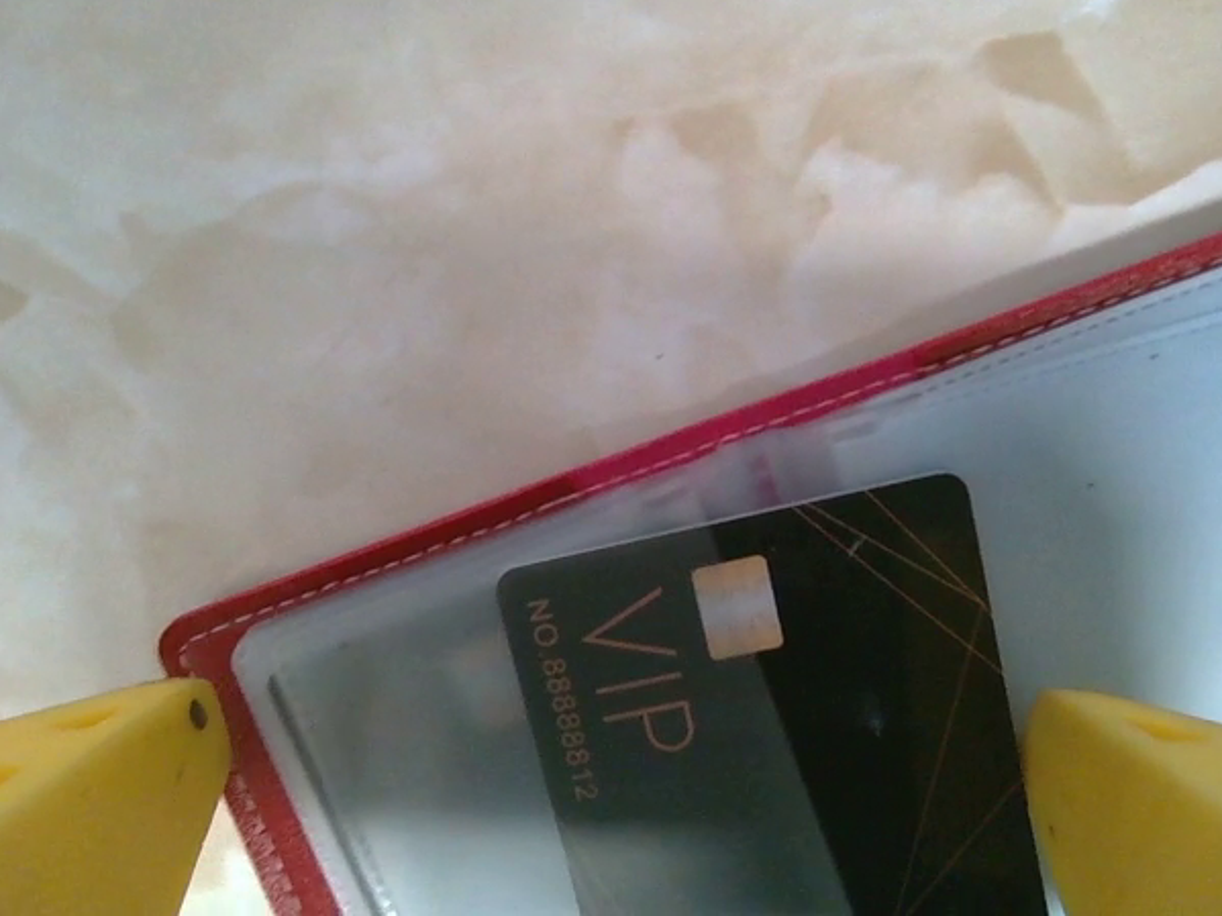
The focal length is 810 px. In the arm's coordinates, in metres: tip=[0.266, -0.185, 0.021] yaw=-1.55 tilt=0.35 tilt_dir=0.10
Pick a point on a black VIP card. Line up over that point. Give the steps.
Black VIP card: at (766, 702)
Where the gripper would land: (621, 726)
Offset right in the image: about 0.017 m
Offset up in the image: about 0.005 m
Image right, in the arm's axes = (cos(yaw), sin(yaw)) = (cos(-1.55), sin(-1.55)) = (0.021, -1.000)
Image up, in the arm's axes = (-sin(yaw), cos(yaw)) = (1.000, 0.021)
Move = offset right * image right + offset up * image up = 0.017 * (0.021, -1.000) + 0.005 * (1.000, 0.021) = (0.005, -0.017) m
New position = tip + move = (0.266, -0.185) + (0.005, -0.017) = (0.271, -0.202) m
Length of the move = sqrt(0.005^2 + (-0.017)^2) = 0.018 m
Lined up before moving (within 0.02 m)? 0.018 < 0.02, so yes
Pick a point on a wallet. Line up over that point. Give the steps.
Wallet: at (725, 670)
Where the gripper would land: (621, 726)
Offset right in the image: about 0.012 m
Offset up in the image: about 0.008 m
Image right, in the arm's axes = (cos(yaw), sin(yaw)) = (cos(-1.55), sin(-1.55)) = (0.021, -1.000)
Image up, in the arm's axes = (-sin(yaw), cos(yaw)) = (1.000, 0.021)
Move = offset right * image right + offset up * image up = 0.012 * (0.021, -1.000) + 0.008 * (1.000, 0.021) = (0.008, -0.012) m
New position = tip + move = (0.266, -0.185) + (0.008, -0.012) = (0.274, -0.197) m
Length of the move = sqrt(0.008^2 + (-0.012)^2) = 0.014 m
Lined up before moving (within 0.02 m)? 0.014 < 0.02, so yes
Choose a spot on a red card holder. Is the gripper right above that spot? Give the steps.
Red card holder: at (1106, 415)
Where the gripper would land: (621, 726)
Offset right in the image: about 0.056 m
Offset up in the image: about 0.037 m
Image right, in the arm's axes = (cos(yaw), sin(yaw)) = (cos(-1.55), sin(-1.55)) = (0.021, -1.000)
Image up, in the arm's axes = (-sin(yaw), cos(yaw)) = (1.000, 0.021)
Move = offset right * image right + offset up * image up = 0.056 * (0.021, -1.000) + 0.037 * (1.000, 0.021) = (0.038, -0.055) m
New position = tip + move = (0.266, -0.185) + (0.038, -0.055) = (0.304, -0.240) m
Length of the move = sqrt(0.038^2 + (-0.055)^2) = 0.067 m
Lined up (within 0.02 m)? 0.067 >= 0.02, so no
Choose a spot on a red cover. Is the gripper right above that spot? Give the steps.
Red cover: at (200, 641)
Where the gripper would land: (621, 726)
Offset right in the image: about -0.056 m
Offset up in the image: about 0.005 m
Image right, in the arm's axes = (cos(yaw), sin(yaw)) = (cos(-1.55), sin(-1.55)) = (0.021, -1.000)
Image up, in the arm's axes = (-sin(yaw), cos(yaw)) = (1.000, 0.021)
Move = offset right * image right + offset up * image up = -0.056 * (0.021, -1.000) + 0.005 * (1.000, 0.021) = (0.004, 0.056) m
New position = tip + move = (0.266, -0.185) + (0.004, 0.056) = (0.270, -0.129) m
Length of the move = sqrt(0.004^2 + 0.056^2) = 0.056 m
Lined up (within 0.02 m)? 0.056 >= 0.02, so no
